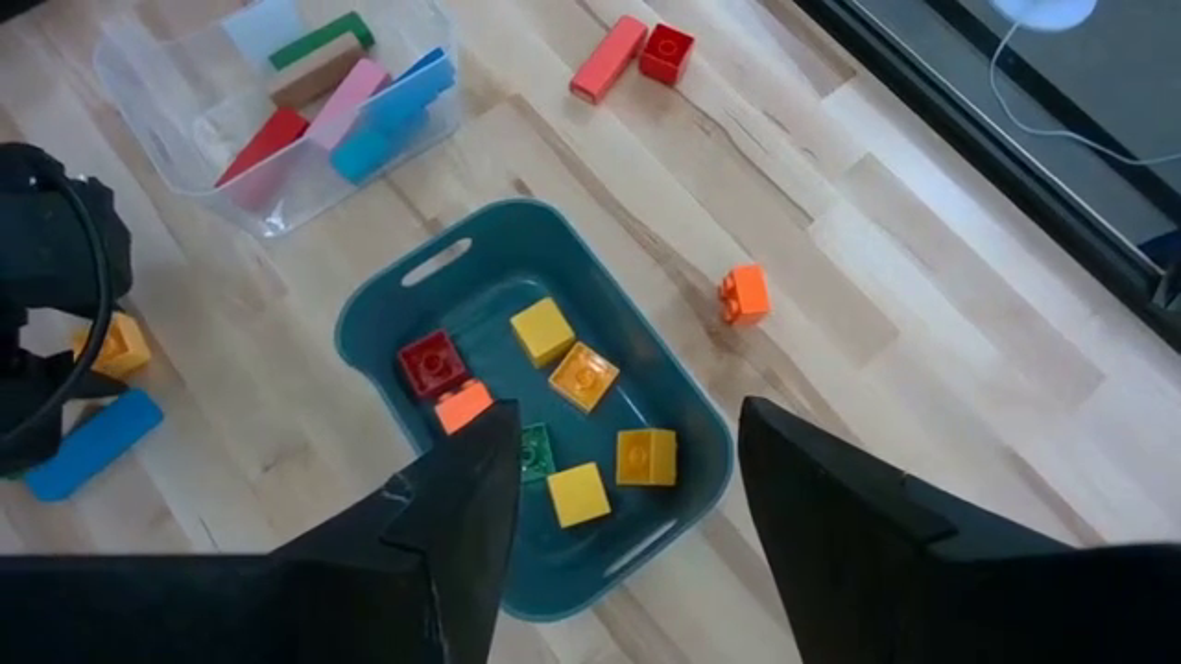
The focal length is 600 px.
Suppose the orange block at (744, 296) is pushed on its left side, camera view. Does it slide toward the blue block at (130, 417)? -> no
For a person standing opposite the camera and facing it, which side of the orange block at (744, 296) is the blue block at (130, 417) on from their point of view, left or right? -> right
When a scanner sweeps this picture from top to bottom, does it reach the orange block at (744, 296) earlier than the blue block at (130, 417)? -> yes
